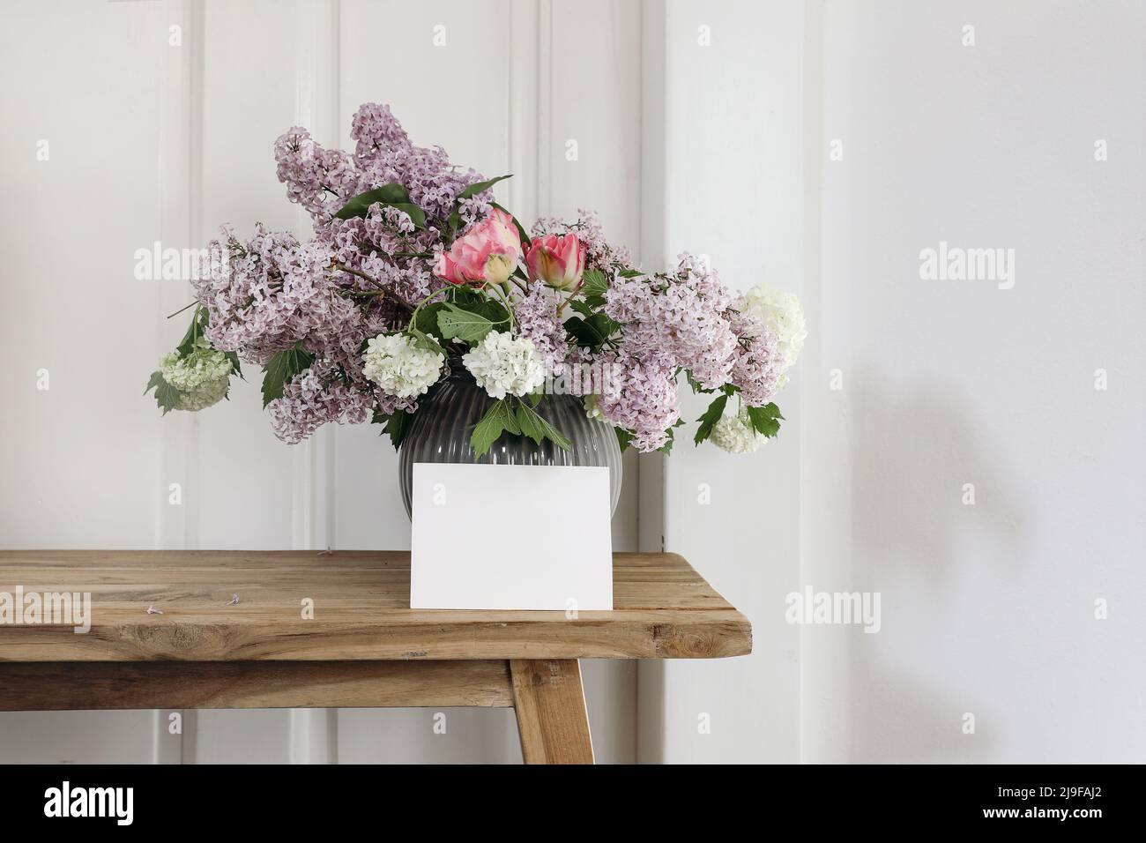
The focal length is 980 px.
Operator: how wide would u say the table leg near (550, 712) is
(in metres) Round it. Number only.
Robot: 0.05
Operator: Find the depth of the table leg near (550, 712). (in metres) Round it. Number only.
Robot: 0.75
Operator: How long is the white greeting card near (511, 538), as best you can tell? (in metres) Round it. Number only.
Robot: 0.16
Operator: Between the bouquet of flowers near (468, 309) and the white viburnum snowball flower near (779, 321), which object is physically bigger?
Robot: bouquet of flowers
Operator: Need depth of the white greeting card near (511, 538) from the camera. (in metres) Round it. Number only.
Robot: 0.78
